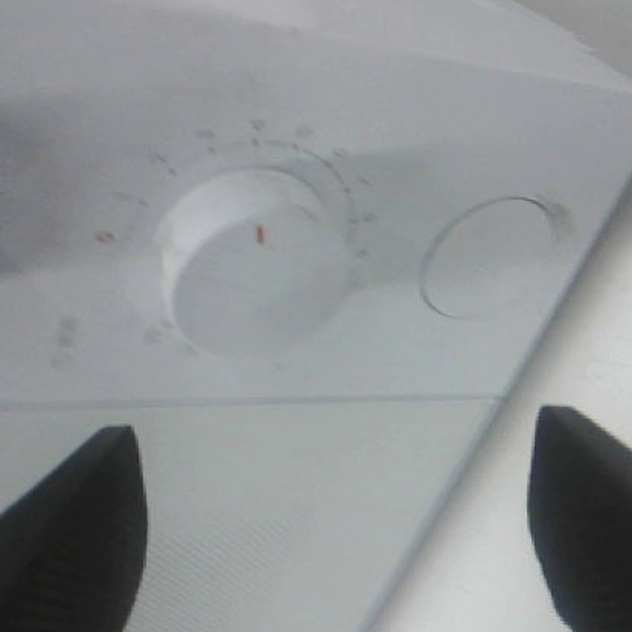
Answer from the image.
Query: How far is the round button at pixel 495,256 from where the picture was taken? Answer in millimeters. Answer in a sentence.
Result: Relative to the camera, the round button at pixel 495,256 sits at a depth of 185 millimeters.
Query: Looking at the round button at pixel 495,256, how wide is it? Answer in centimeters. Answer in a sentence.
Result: The real width of the round button at pixel 495,256 is roughly 3.6 centimeters.
